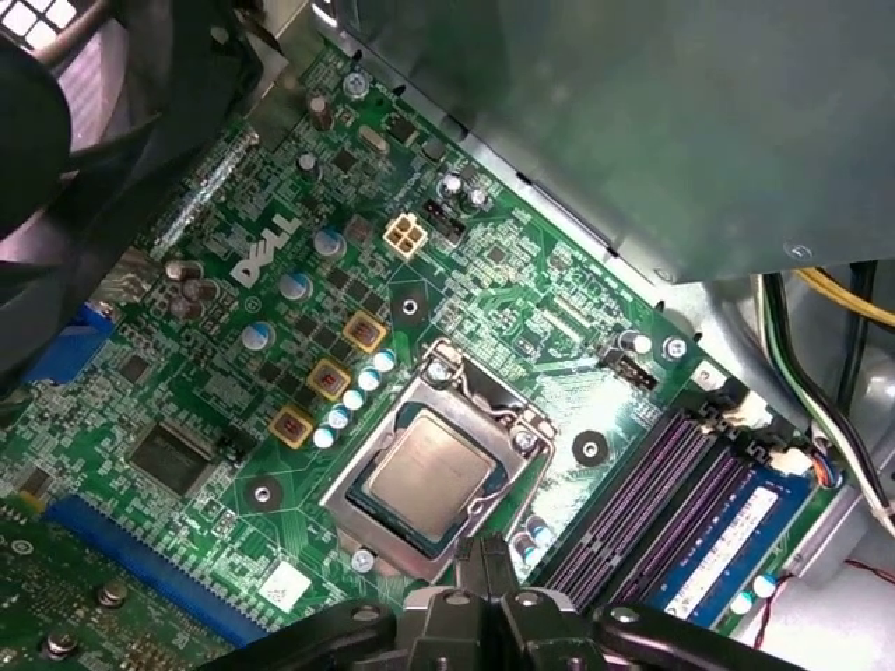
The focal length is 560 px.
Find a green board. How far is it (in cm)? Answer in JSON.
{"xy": [529, 306], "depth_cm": 18.0}
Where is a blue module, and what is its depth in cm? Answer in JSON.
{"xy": [697, 587], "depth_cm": 16.6}
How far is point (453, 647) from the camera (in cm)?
8.6
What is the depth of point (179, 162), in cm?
11.9
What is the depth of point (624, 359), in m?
0.175
